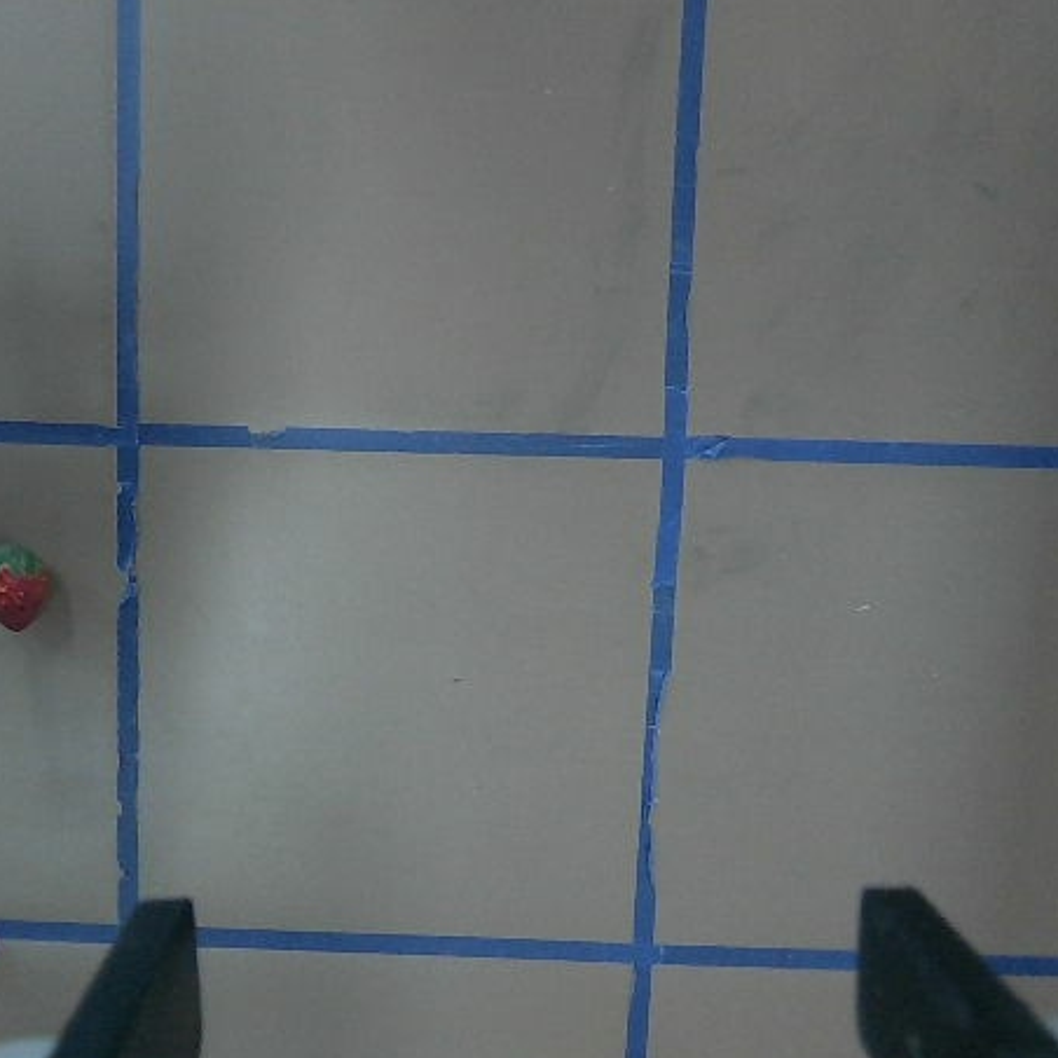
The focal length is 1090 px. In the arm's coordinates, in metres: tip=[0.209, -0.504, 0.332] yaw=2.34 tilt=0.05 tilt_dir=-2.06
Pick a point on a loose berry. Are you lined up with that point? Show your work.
Loose berry: at (15, 586)
Going straight down, the gripper lands at: (485, 615)
Gap right in the image ≈ -0.200 m
Gap up in the image ≈ 0.022 m
Image right, in the arm's axes = (cos(yaw), sin(yaw)) = (cos(2.34), sin(2.34)) = (-0.696, 0.718)
Image up, in the arm's axes = (-sin(yaw), cos(yaw)) = (-0.718, -0.696)
Move = gap right · image right + gap up · image up = -0.200 · (-0.696, 0.718) + 0.022 · (-0.718, -0.696) = (0.123, -0.159) m
Target = tip + move = (0.209, -0.504) + (0.123, -0.159) = (0.332, -0.663) m
Length of the move = √(0.123² + (-0.159)²) = 0.201 m
Lined up (within 0.02 m)? 0.201 ≥ 0.02, so no
